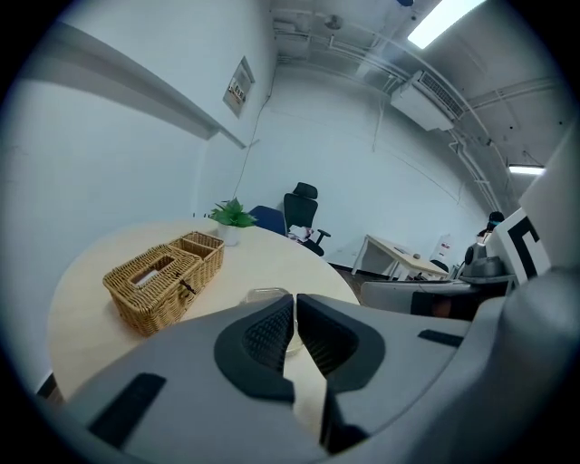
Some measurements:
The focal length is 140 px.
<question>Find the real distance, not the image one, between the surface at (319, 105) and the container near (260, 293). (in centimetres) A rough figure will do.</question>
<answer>232 centimetres</answer>
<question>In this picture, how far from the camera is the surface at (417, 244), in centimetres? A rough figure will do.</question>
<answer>211 centimetres</answer>
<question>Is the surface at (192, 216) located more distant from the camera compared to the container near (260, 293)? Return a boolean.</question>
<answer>True</answer>
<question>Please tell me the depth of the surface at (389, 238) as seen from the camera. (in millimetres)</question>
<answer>2079 millimetres</answer>
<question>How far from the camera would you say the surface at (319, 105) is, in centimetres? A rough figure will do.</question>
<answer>154 centimetres</answer>
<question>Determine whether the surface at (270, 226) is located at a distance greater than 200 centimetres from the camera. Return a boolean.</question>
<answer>False</answer>
